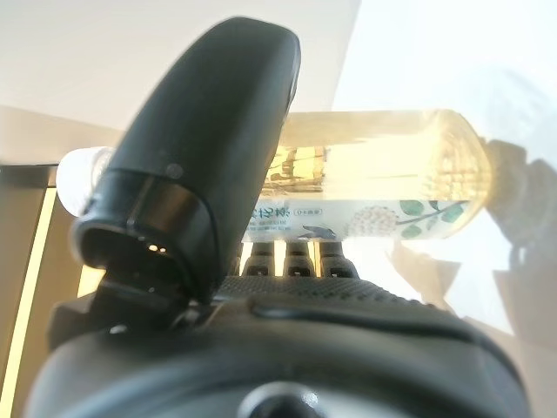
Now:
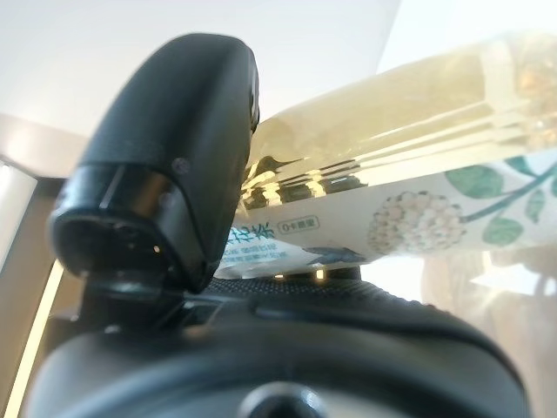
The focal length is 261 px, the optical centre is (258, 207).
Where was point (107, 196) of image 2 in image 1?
moved
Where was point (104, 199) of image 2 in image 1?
moved
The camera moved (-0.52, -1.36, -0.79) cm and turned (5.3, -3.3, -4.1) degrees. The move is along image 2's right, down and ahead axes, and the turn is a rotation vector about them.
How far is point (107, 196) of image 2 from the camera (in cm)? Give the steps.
In image 1: it moved, so can't triangulate
Depth ≈ 4.5 cm
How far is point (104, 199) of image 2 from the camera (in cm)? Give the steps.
In image 1: it moved, so can't triangulate
Depth ≈ 4.5 cm
